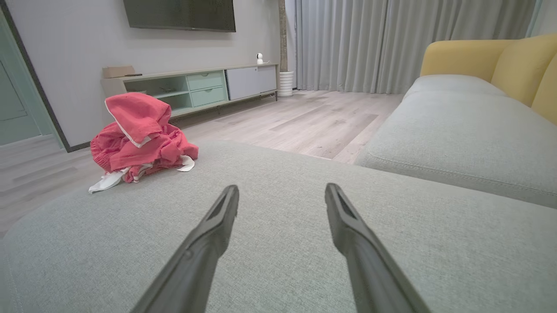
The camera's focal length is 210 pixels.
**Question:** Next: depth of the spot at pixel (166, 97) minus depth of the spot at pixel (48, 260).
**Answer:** 1.78 meters

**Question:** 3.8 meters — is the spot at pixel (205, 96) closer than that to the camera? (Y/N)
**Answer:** Y

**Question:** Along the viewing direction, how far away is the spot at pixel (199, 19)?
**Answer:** 2.15 meters

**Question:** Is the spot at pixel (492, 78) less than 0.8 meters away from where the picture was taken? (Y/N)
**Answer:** N

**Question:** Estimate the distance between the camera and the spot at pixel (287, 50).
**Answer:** 3.43 meters

